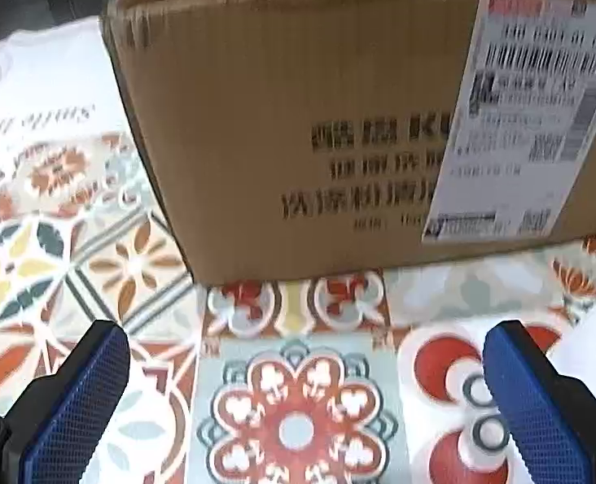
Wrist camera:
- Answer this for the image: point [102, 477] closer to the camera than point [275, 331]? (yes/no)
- Yes.
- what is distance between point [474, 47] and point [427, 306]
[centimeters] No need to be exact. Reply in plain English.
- That's roughly 13 cm.
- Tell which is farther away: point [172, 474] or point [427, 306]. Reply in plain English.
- Point [427, 306], it's more distant.
